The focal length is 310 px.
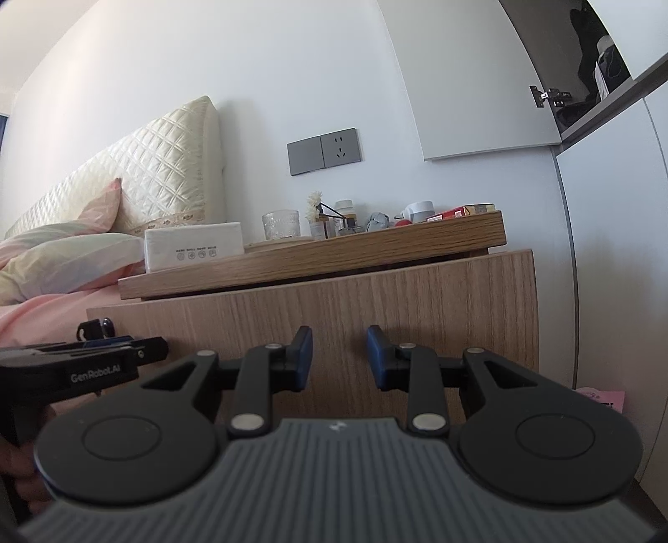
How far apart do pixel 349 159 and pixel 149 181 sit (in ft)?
1.655

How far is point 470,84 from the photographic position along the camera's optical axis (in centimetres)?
59.5

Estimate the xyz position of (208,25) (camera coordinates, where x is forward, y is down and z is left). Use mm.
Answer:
(771, -798, 449)

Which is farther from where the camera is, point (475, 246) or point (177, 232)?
point (177, 232)

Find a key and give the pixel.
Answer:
(95, 329)

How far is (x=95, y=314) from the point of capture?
23.6cm

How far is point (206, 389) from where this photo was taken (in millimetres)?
72

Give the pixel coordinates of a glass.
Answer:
(280,224)

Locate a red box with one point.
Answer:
(456,213)

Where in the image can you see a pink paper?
[603,397]

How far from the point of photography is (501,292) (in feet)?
0.443

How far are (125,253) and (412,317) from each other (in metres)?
0.506

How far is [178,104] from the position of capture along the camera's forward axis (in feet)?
2.617

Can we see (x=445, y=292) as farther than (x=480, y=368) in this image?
Yes

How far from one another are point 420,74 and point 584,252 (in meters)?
0.550

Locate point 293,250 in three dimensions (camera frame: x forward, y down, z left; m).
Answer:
(0.237, -0.006, 0.035)

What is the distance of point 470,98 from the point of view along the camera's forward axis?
59.9 centimetres

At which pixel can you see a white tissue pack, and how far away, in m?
(194, 249), 0.368 m

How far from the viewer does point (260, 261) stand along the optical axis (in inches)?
9.65

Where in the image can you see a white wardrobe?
[617, 251]

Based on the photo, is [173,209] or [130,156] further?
[130,156]

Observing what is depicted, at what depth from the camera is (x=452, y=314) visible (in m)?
0.142

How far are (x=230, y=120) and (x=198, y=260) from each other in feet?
1.835
